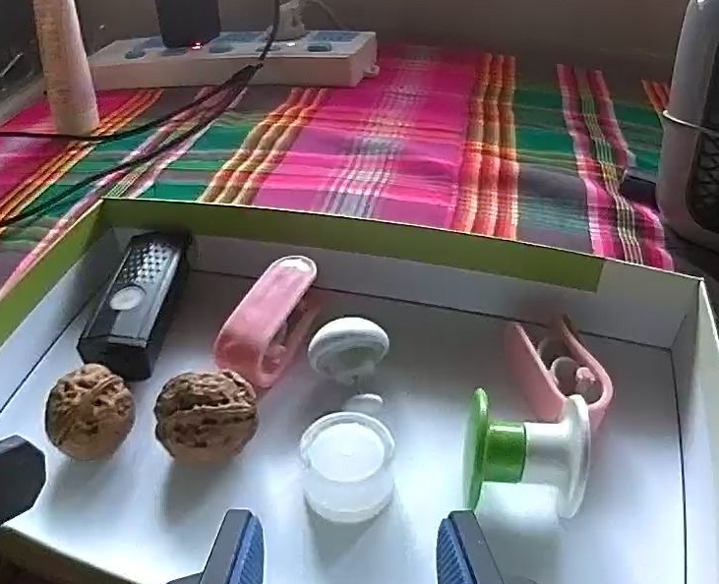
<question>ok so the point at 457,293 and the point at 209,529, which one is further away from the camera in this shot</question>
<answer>The point at 457,293</answer>
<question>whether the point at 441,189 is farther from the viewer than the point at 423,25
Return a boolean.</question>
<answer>False</answer>
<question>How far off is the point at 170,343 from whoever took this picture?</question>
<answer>Around 21.7 centimetres</answer>
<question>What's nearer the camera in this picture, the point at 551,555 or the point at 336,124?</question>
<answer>The point at 551,555</answer>
